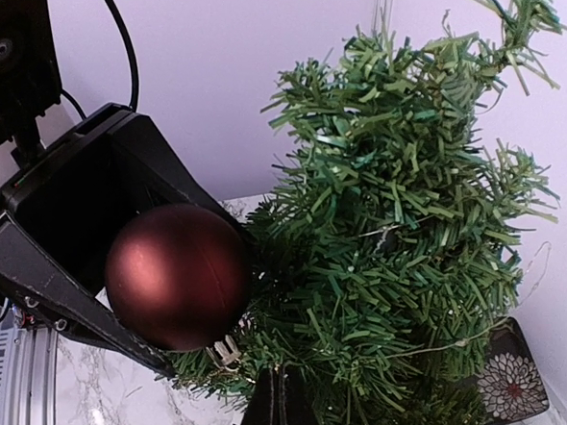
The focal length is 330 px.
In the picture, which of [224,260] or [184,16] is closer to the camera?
[224,260]

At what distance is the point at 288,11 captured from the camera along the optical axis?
1.996 ft

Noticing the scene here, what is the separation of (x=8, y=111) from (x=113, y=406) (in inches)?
16.50

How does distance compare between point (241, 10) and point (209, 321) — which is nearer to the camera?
point (209, 321)

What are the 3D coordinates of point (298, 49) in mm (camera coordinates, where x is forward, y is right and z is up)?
(669, 34, 357)

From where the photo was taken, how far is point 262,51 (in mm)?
642

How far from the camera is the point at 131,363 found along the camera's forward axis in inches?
15.93

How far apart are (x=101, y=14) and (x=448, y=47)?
618 millimetres

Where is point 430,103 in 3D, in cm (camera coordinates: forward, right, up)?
(10.1, 5.0, 3.7)

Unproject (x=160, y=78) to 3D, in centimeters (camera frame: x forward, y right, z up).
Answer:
(58.7, -24.0, 26.5)

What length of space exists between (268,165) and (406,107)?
71.4 cm

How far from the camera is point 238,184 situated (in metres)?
0.799

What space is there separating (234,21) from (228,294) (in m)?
0.638

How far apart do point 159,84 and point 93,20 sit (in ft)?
0.613

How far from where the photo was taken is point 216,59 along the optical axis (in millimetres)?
611

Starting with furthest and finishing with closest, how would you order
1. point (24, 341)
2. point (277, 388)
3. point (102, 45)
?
point (102, 45)
point (24, 341)
point (277, 388)

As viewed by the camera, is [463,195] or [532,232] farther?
[532,232]

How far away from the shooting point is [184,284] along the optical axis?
0.281ft

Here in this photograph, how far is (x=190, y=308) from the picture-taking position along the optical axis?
86mm

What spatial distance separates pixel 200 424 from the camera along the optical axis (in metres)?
0.348

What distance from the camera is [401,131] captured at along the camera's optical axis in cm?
10.4

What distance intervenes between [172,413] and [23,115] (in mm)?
402

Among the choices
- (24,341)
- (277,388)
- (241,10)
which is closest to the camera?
(277,388)
